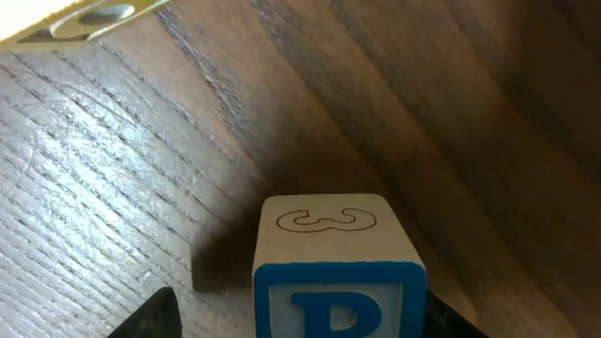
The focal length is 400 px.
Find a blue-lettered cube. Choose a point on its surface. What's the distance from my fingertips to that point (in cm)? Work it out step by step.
Where the fingertips would meet: pixel (273, 315), depth ~ 9.5 cm
Blue-lettered cube: pixel (339, 267), depth ~ 6.8 cm
Forward = object depth - fingertip depth = 6.8 - 9.5 = -2.7 cm
Right of the fingertips ~ 1.1 cm
Down from the fingertips ~ -1.8 cm
Straight-line distance = sqrt(forward**2 + right**2 + down**2) = sqrt((-2.7)**2 + 1.1**2 + (-1.8)**2) = 3.4 cm
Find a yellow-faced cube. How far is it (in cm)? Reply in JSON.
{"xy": [38, 0], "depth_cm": 5.4}
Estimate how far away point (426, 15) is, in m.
0.080
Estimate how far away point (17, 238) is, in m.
0.101
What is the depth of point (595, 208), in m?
0.092
